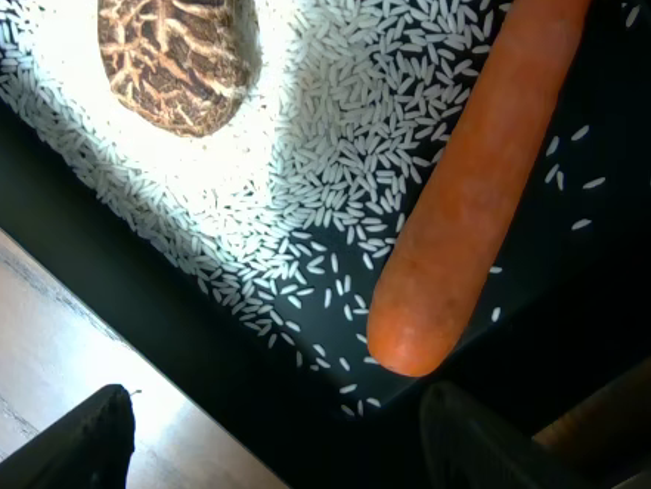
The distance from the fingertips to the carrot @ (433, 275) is 2.8 inches.
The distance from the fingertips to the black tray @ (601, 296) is 4.9 inches.
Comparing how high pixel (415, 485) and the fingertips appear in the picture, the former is lower.
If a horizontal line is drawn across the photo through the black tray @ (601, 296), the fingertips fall below it.
